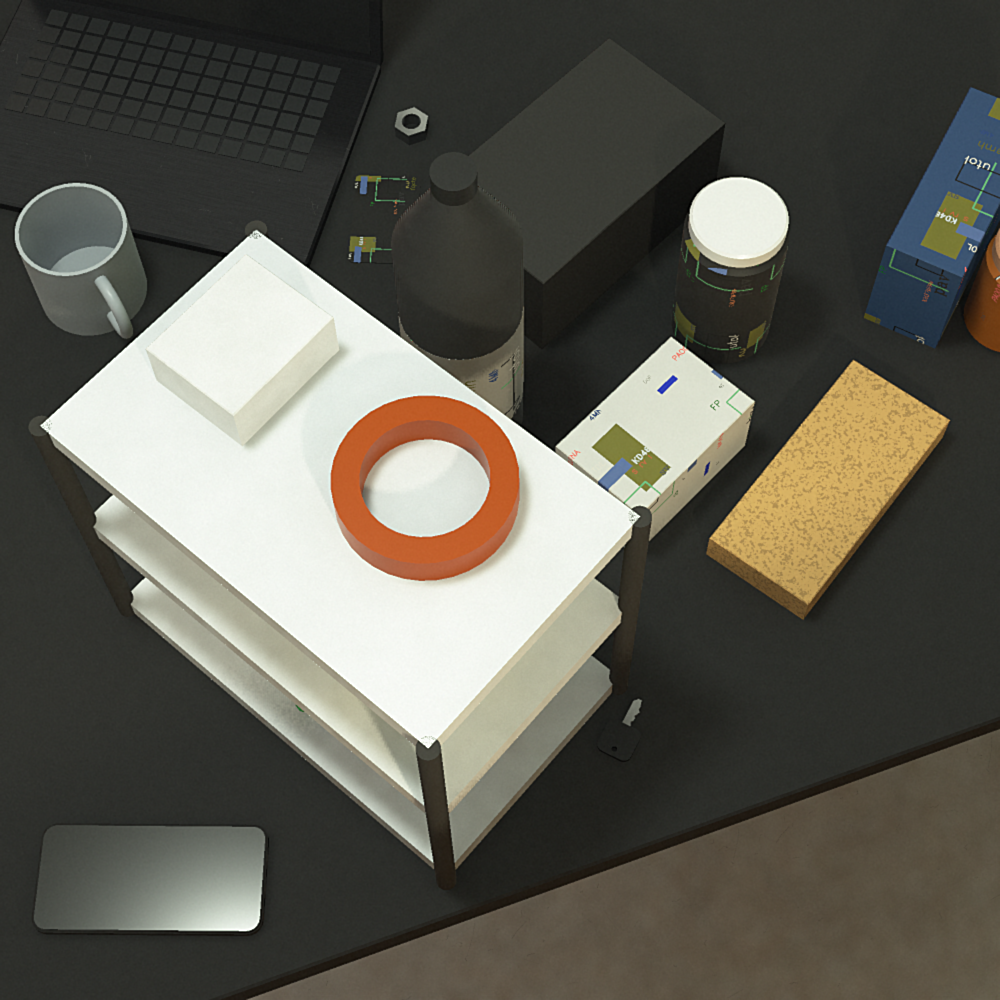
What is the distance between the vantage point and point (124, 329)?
141.4cm

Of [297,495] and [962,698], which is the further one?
[962,698]

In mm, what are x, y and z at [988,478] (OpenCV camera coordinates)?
(372, -16, 1405)

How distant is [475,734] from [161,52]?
729 mm

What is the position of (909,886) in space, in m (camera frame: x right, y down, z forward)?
(0.466, 0.440, 2.099)

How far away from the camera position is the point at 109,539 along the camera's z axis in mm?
1225

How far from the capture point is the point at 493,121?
1.560 metres

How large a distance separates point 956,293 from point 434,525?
0.516 metres

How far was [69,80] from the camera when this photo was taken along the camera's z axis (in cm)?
156.8

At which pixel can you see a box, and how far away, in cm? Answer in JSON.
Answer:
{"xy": [827, 488], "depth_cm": 137.0}

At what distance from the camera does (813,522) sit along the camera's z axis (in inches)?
53.44

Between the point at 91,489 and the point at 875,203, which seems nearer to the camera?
the point at 91,489

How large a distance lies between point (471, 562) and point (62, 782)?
415mm

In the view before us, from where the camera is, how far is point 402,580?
106.6 centimetres

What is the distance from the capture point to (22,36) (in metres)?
1.591

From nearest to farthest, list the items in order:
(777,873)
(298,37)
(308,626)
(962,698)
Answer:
(308,626), (962,698), (298,37), (777,873)

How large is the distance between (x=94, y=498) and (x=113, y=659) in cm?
13.4

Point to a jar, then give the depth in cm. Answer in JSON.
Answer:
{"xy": [729, 269], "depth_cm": 133.4}

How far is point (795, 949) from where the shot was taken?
81.45 inches
